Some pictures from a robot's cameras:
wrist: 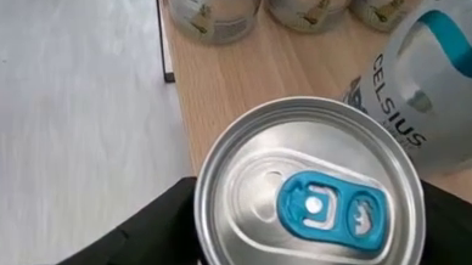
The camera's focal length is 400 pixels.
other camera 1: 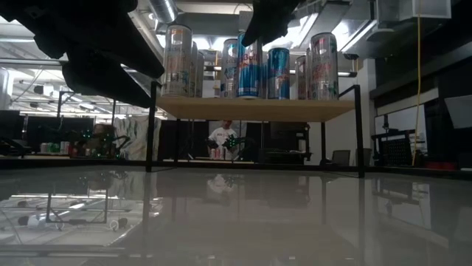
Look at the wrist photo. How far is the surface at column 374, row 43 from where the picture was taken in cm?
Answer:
27.3 cm
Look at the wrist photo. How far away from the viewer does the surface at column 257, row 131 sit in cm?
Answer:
9.5 cm
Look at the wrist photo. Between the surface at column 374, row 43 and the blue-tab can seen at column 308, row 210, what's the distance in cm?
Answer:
21.8 cm
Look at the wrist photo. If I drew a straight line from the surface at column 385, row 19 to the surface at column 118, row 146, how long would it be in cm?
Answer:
25.7 cm
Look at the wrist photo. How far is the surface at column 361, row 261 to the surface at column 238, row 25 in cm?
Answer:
18.2 cm
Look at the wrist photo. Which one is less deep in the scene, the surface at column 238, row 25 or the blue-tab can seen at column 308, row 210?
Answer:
the blue-tab can seen at column 308, row 210
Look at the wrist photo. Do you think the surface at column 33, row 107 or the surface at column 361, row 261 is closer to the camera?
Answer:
the surface at column 361, row 261
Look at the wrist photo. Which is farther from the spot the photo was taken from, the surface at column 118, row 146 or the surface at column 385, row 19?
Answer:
the surface at column 118, row 146
